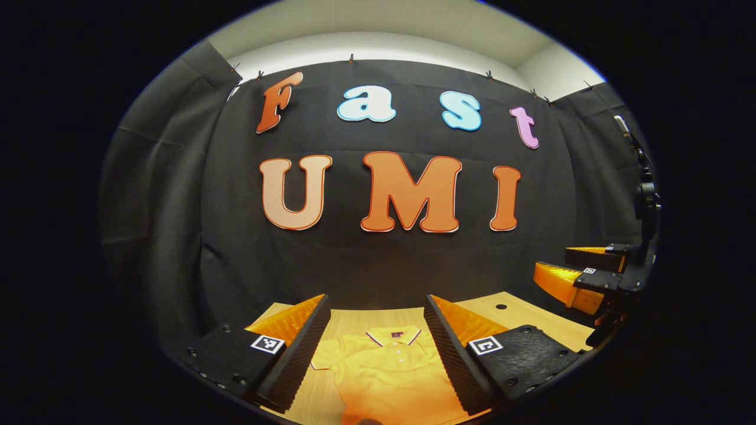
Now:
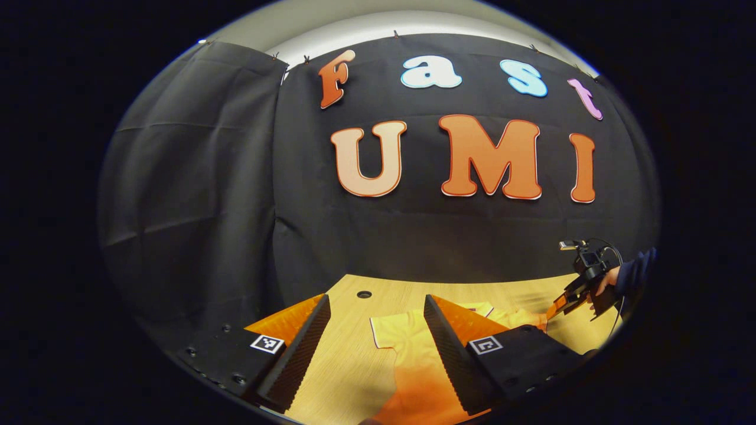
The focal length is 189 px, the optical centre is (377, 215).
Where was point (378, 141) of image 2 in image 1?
[303, 175]
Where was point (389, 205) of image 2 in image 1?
[311, 238]
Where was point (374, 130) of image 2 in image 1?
[301, 162]
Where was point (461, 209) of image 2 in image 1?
[380, 243]
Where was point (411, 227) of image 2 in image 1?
[330, 259]
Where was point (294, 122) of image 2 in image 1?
[229, 144]
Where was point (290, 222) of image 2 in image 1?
[216, 250]
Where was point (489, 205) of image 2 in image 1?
[407, 238]
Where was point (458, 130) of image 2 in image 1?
[381, 168]
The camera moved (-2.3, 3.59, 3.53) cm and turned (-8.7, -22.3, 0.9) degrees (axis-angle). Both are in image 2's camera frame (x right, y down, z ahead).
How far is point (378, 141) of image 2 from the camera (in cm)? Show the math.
Same point in image 1: (303, 175)
Lens distortion: too large to triangulate
Depth ≈ 70.6 cm
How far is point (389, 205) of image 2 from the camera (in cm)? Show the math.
Same point in image 1: (311, 238)
Lens distortion: small
Without the rotation = (311, 238) rotated by (8.7, 22.3, -0.9) degrees = (387, 209)
Parallax in y = 209 - 205 = 4 px, too small to triangulate
Depth ≈ 73.2 cm
